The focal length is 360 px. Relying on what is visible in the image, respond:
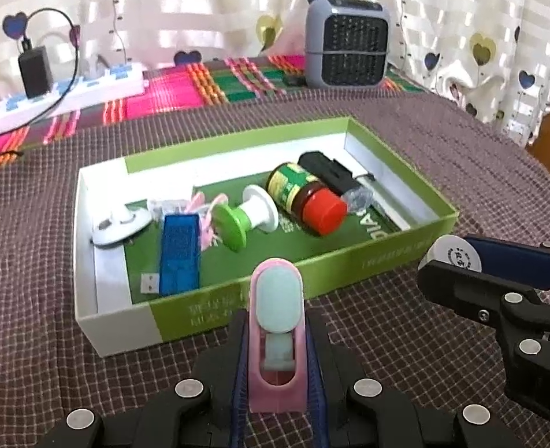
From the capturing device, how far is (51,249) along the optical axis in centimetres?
22.2

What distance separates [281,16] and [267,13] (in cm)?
2.5

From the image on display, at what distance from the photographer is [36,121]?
0.383m

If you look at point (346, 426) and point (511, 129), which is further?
point (511, 129)

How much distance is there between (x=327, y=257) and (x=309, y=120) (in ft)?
0.806

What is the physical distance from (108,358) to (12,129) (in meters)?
0.384

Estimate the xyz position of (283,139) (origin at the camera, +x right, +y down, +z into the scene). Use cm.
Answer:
(0.7, -7.3, 30.1)

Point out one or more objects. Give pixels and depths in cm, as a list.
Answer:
- pink clip (277,344): 10.2 cm

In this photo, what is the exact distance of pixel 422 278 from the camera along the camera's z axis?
146 mm

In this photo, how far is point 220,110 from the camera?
0.391 meters

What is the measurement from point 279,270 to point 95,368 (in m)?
0.129

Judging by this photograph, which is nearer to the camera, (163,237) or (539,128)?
(163,237)

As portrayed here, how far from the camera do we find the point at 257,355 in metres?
0.099

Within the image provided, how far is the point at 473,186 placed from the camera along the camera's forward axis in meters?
0.311

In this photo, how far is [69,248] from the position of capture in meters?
0.228

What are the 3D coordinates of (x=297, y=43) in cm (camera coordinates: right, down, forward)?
(4.0, -31.5, 56.4)

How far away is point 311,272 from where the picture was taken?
188 millimetres
